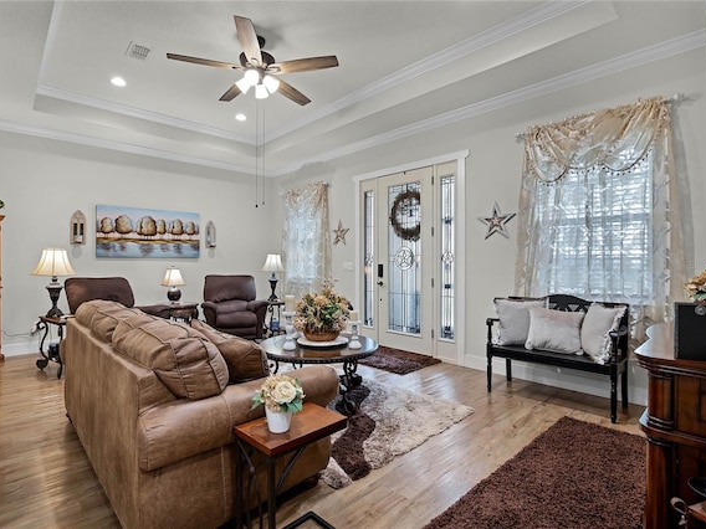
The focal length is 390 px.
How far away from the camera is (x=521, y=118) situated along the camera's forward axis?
425 centimetres

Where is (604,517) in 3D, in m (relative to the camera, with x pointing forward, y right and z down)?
(1.94, 1.22, 1.23)

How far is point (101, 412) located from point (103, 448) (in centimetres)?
18

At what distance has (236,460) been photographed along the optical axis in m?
1.70

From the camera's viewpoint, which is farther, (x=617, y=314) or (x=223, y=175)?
(x=223, y=175)

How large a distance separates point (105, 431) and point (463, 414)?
8.22 ft

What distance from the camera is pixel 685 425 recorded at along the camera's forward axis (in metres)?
1.20

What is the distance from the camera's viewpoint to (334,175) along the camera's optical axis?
6.34 meters

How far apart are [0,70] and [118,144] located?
7.12ft

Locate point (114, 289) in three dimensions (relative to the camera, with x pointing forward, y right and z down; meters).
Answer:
(4.91, -3.09, 0.33)

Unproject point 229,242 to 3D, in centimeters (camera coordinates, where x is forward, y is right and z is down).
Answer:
(696, -225, -40)

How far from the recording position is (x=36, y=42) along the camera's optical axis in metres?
3.07

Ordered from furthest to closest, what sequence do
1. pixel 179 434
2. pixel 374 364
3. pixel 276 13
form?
1. pixel 374 364
2. pixel 276 13
3. pixel 179 434

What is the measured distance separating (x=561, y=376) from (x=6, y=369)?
5.97m

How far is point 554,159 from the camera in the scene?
155 inches

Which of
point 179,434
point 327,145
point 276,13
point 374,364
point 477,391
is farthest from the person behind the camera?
point 327,145

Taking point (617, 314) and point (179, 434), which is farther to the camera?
point (617, 314)

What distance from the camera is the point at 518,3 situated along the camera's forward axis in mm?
3094

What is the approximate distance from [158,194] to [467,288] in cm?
492

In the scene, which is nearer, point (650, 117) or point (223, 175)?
point (650, 117)

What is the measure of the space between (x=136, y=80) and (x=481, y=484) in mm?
4935

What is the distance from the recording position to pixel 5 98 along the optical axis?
4.10 metres

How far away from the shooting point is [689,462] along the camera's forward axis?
1.22 m
